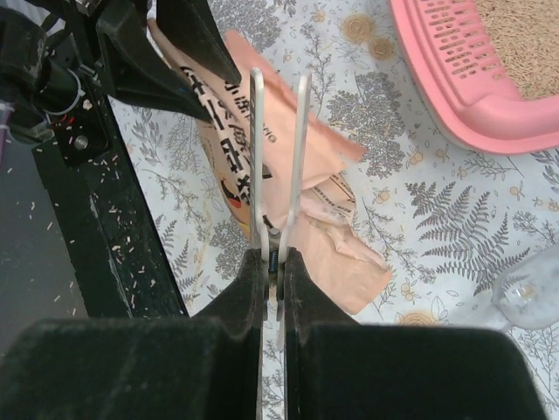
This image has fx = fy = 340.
Prompt: Looking at this photo, is point (363,182) farther from the camera than point (408,31)?
Response: yep

Prompt: What's the distance to point (190,32) from the camera position? Answer in m.
Response: approximately 0.24 m

Prompt: How far back from the lens is point (147,182)? Answer in m.
Response: approximately 0.44 m

Prompt: Find which of point (103,290) and point (75,405) lies farther from the camera.
Response: point (103,290)

Prompt: How far does the camera sit from point (313,18)? Answer in m.
Response: approximately 0.44 m

Prompt: For the log: distance between point (408,31) and point (363,182)? Answer in m.
Response: approximately 0.16 m

